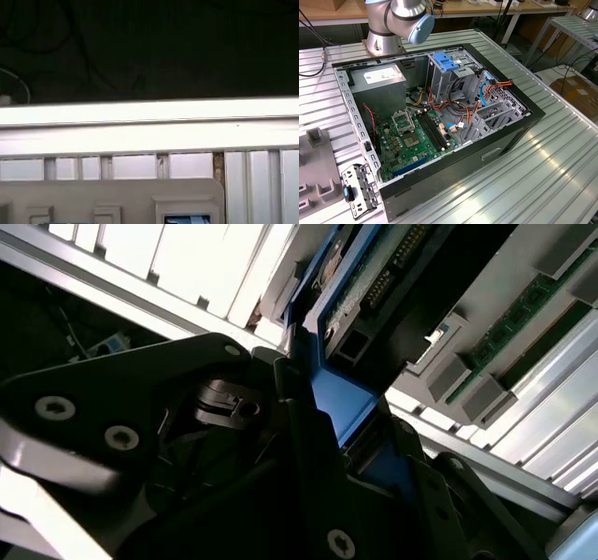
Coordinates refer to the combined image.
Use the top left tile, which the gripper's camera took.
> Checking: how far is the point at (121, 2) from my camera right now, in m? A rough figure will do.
1.15 m
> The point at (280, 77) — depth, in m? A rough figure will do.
1.11 m
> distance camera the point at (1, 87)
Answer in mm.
1149 mm
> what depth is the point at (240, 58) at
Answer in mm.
1123 mm
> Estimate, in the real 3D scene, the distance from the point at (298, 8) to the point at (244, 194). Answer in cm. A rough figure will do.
98 cm
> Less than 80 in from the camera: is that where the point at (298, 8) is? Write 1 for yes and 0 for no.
1
